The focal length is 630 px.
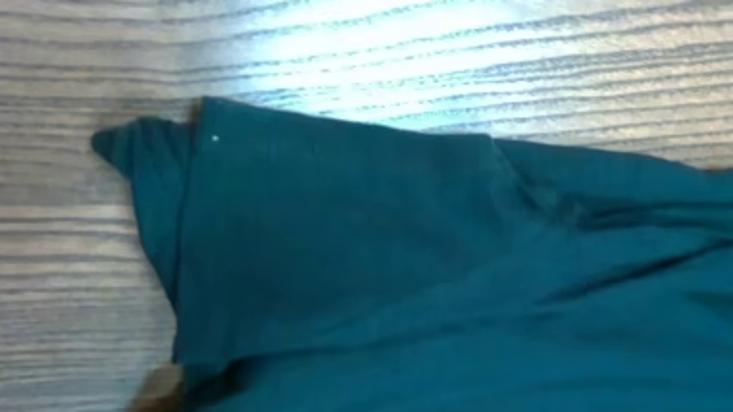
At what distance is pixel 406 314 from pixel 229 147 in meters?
0.10

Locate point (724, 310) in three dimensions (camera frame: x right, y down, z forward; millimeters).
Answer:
(193, 56, 310)

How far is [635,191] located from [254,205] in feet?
0.58

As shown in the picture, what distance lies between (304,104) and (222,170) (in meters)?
0.05

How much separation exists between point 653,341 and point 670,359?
0.059ft

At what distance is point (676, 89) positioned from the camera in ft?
0.99

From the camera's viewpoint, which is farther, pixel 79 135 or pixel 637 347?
pixel 637 347

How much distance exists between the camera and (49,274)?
0.26 metres

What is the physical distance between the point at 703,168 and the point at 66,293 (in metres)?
0.30

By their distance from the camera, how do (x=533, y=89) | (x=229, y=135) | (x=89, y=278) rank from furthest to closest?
(x=533, y=89)
(x=89, y=278)
(x=229, y=135)

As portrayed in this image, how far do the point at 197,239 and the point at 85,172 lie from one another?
51mm

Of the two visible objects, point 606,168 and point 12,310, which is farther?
point 606,168

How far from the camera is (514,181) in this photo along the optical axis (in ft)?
0.89

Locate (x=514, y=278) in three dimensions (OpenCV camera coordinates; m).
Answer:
(0.067, 0.033, 0.276)

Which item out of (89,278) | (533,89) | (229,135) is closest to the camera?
(229,135)

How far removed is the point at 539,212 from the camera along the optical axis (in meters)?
0.27

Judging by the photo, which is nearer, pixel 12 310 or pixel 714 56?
pixel 12 310

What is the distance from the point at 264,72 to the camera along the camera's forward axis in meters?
0.27

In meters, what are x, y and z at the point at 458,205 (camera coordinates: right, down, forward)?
(0.040, 0.000, 0.267)

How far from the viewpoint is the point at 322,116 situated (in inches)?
10.38

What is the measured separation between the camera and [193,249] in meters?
0.25

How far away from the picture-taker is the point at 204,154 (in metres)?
0.24

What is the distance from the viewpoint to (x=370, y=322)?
0.885 ft
